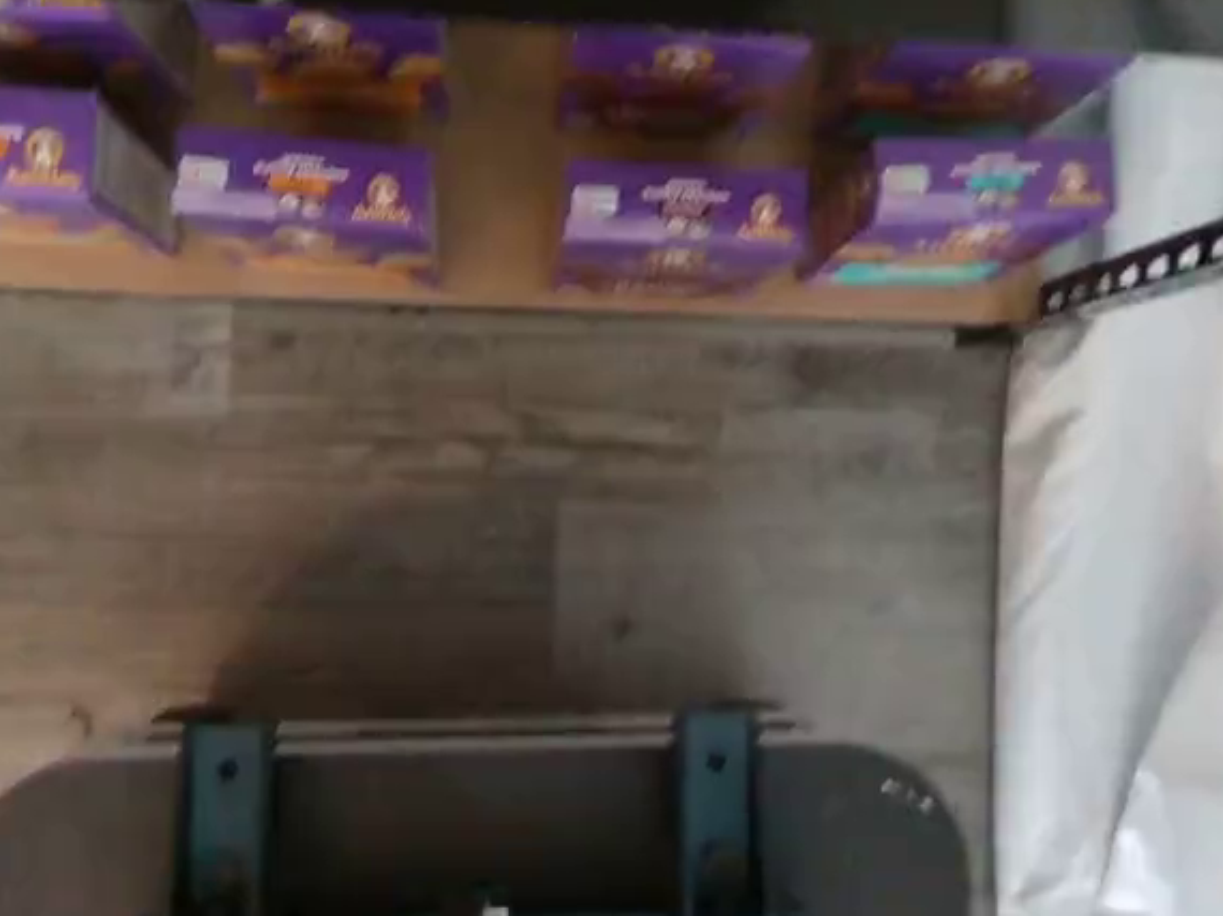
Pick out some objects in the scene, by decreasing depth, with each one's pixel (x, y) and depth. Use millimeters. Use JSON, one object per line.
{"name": "purple box", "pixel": [902, 89], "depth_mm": 830}
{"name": "purple box", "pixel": [614, 78], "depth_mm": 813}
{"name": "purple box", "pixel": [382, 65], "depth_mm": 812}
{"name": "purple box", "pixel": [902, 211], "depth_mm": 744}
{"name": "purple box", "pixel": [676, 230], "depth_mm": 731}
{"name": "purple box", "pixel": [262, 198], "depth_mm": 714}

